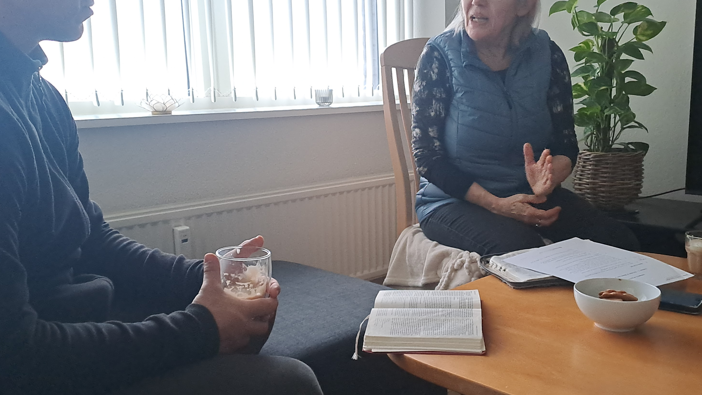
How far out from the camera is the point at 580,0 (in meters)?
2.51

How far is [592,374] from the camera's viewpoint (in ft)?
2.46

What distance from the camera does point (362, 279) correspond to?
2.21 m

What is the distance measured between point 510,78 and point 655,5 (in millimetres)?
889

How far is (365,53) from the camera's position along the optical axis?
2.52 metres

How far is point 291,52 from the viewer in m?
2.26

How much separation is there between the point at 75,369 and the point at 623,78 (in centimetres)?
185

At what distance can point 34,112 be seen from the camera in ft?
3.33

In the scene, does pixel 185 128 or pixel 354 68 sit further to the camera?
pixel 354 68

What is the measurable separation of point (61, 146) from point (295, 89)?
1280mm

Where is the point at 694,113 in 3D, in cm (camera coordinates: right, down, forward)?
(115, -28, 192)

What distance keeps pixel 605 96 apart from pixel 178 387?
5.47ft

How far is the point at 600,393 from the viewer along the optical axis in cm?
70

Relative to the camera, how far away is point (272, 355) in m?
1.03

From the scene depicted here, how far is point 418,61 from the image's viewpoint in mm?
1885

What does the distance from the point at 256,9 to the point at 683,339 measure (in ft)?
5.91

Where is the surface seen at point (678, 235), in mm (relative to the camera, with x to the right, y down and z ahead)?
(1036, 119, 1814)

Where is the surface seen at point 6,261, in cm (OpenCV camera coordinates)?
(-39, 7, 71)

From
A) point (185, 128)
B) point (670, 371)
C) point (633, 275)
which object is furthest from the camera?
point (185, 128)

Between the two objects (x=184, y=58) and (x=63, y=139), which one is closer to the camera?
(x=63, y=139)

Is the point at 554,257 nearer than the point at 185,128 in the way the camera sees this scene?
Yes

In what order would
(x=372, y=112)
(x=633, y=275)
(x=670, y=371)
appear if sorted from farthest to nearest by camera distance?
(x=372, y=112)
(x=633, y=275)
(x=670, y=371)

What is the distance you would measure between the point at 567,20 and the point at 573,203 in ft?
3.90
